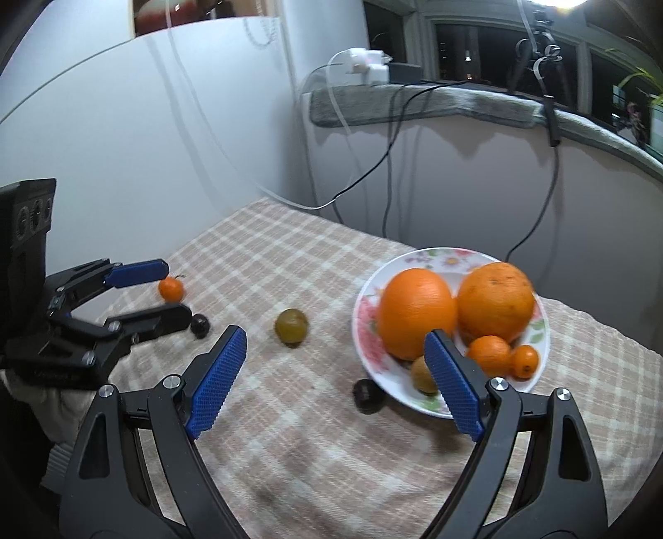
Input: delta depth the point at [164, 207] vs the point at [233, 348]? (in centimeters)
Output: 25.9
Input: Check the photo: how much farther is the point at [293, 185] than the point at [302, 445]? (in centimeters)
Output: 42.0
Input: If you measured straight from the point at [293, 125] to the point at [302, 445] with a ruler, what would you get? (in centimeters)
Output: 56.4
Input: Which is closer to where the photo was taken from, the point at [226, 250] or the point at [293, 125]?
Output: point at [226, 250]
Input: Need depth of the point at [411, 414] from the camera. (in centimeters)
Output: 16.4
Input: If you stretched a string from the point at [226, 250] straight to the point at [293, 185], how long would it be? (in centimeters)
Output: 27.1
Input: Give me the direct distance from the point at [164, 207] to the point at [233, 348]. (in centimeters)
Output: 37.8
